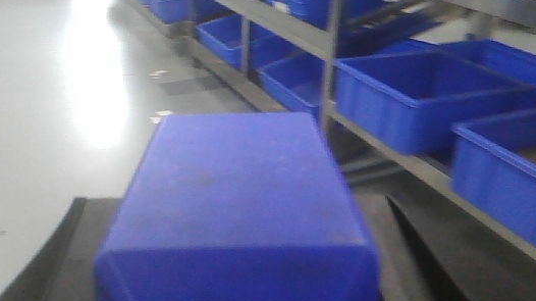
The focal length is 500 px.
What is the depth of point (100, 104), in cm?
236.1
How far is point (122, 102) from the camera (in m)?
2.39
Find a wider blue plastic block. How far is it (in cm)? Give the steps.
Pixel: (237, 249)
Edge pixels: (108, 233), (369, 233)
Span in the image = 369 - 108 = 261 px
True span ≈ 4.2 cm
Distance = focal length · true span / span in the image = 500 · 4.2 / 261 = 8.0 cm
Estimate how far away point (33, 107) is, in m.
2.32
